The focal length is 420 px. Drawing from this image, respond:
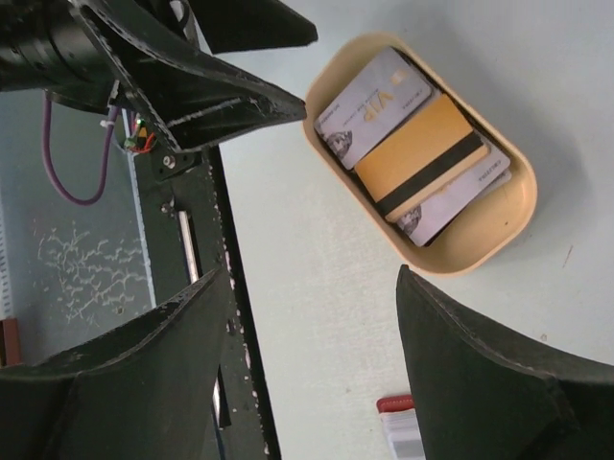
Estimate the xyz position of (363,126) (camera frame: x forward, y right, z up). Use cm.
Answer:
(32.2, 4.4, 8.0)

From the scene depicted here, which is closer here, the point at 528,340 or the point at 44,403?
the point at 44,403

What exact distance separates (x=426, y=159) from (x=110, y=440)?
0.272 meters

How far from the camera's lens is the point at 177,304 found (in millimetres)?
106

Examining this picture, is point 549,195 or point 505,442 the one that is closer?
point 505,442

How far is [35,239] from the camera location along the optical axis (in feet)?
2.059

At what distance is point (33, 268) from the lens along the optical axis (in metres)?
0.630

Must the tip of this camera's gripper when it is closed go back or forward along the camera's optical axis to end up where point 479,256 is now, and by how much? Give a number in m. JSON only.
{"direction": "forward", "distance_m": 0.137}

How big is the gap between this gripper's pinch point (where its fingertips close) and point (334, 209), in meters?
0.221

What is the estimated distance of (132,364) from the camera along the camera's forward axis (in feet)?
0.233

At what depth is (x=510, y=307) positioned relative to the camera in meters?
0.290

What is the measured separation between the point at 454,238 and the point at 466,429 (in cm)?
24.0

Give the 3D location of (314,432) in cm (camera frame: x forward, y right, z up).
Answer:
(37.2, 0.7, -18.3)

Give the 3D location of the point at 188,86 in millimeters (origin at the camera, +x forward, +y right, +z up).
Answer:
(228, -65, 79)

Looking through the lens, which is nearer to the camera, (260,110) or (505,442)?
(505,442)

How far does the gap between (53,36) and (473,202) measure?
28.6cm

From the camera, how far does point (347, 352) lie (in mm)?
356

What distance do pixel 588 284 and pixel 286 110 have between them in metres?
0.225

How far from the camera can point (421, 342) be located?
0.369 feet

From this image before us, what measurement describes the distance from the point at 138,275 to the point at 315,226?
0.248 meters

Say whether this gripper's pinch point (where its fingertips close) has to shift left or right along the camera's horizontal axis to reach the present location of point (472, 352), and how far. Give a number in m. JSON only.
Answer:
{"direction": "right", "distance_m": 0.029}

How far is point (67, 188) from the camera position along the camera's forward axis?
0.585 m

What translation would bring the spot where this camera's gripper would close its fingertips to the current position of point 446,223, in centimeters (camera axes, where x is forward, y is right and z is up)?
(14.3, 9.8, 2.1)

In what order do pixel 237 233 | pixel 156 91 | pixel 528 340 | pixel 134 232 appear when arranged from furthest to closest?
pixel 134 232, pixel 237 233, pixel 156 91, pixel 528 340

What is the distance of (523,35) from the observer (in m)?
0.289

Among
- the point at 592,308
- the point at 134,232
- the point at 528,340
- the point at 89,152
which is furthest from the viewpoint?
the point at 89,152

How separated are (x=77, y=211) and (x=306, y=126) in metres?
0.396
